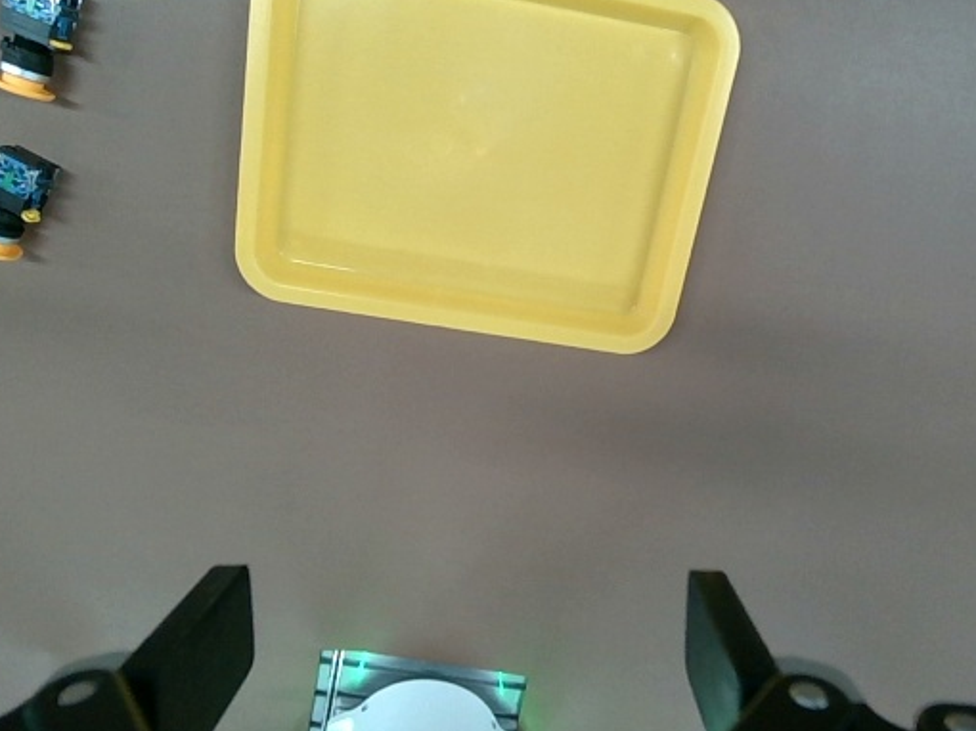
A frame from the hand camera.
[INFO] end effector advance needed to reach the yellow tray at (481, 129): 0.406 metres
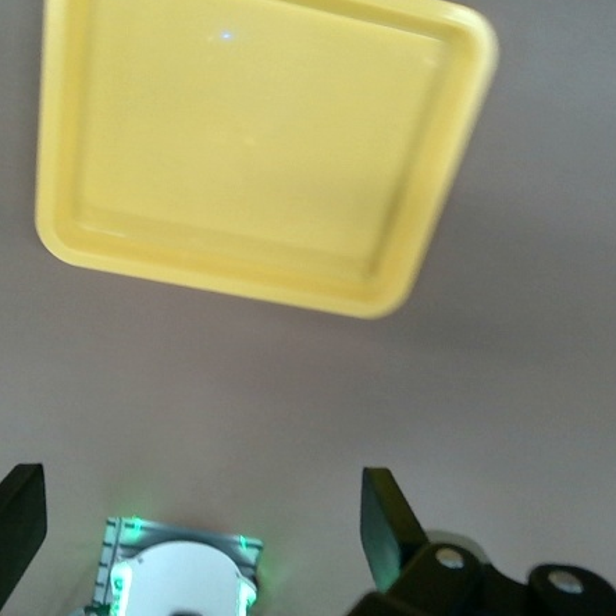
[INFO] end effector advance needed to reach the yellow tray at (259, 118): 0.308 metres
